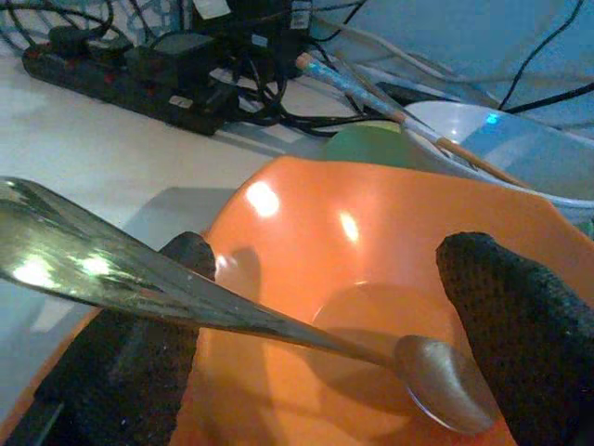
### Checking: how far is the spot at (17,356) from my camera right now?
About 16 centimeters.

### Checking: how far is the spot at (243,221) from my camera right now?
About 17 centimeters.

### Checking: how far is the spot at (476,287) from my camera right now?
About 8 centimeters.

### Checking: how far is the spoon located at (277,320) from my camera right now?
About 9 centimeters.

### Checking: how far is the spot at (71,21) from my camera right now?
About 44 centimeters.

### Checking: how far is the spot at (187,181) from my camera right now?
About 29 centimeters.

